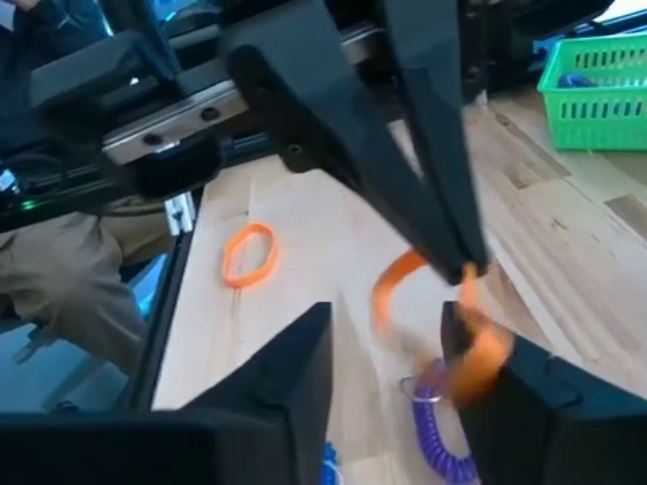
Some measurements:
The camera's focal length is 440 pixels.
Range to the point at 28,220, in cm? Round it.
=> approximately 51 cm
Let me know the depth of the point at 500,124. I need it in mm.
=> approximately 411 mm
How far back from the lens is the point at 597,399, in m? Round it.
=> approximately 0.06 m
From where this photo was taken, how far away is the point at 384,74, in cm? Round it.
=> approximately 14 cm
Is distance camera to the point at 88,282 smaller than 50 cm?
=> nope
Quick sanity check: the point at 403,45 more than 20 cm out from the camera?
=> nope
